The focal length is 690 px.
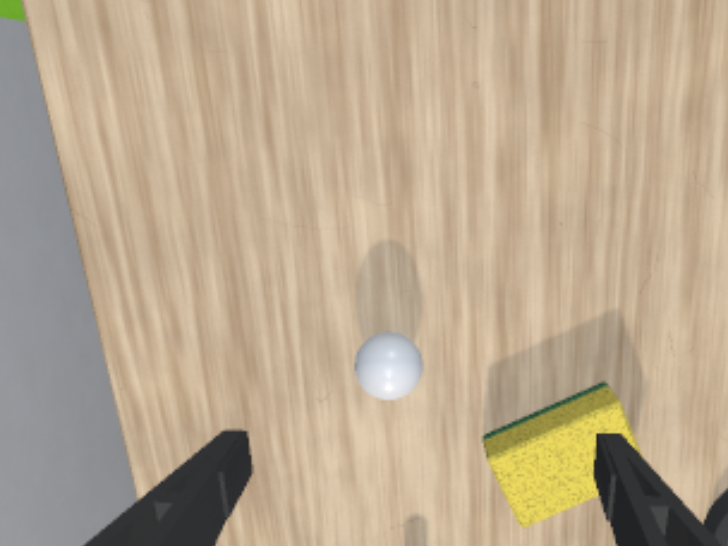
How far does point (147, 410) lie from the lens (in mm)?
441

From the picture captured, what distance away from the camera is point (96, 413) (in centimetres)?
120.1

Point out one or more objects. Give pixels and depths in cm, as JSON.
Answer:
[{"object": "sponge", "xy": [554, 453], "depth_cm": 40.1}, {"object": "ball", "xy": [389, 365], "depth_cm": 38.5}]

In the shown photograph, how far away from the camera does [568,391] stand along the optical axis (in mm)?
424

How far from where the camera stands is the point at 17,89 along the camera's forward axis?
1.076 meters

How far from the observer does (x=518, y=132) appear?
0.387 meters

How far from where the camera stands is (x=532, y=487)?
407 millimetres

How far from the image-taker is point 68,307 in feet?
3.761
